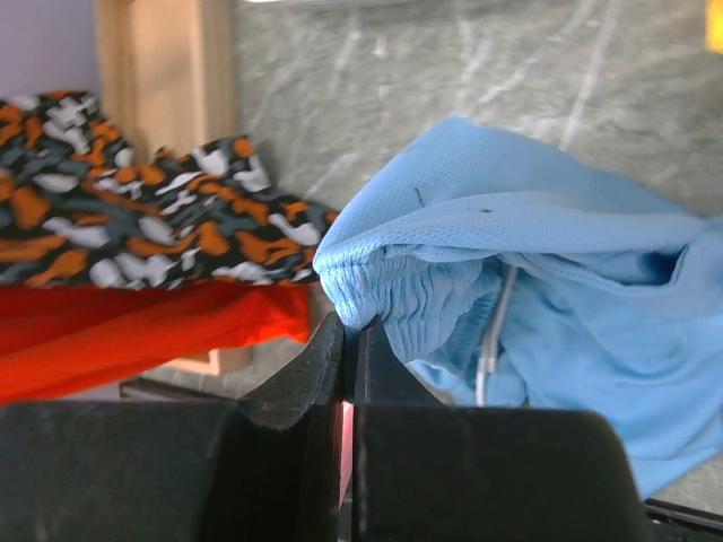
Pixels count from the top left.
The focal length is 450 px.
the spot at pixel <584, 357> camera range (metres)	0.358
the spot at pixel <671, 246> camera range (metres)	0.258
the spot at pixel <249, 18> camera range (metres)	0.560
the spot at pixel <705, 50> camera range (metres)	0.320
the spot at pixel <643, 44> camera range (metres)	0.340
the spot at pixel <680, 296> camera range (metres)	0.277
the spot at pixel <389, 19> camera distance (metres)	0.455
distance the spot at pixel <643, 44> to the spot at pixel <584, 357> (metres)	0.250
